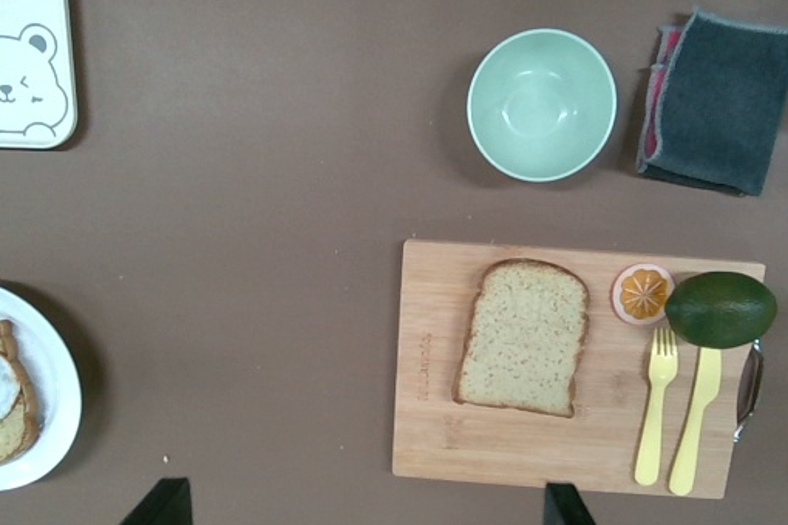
**If every pixel's x were replaced by width minus x, which side would the bread at (527, 331) land on, right or left?**
left

**Does the right half of the photo contain less or more of the bread at (527, 331) than the left half?**
more

